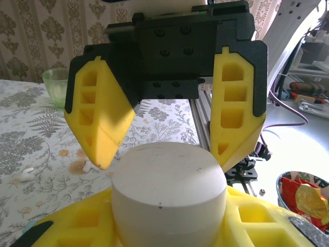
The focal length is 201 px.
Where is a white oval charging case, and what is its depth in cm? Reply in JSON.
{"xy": [168, 190], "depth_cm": 5.7}
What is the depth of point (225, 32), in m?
0.107
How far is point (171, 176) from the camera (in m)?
0.063
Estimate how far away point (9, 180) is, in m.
0.346
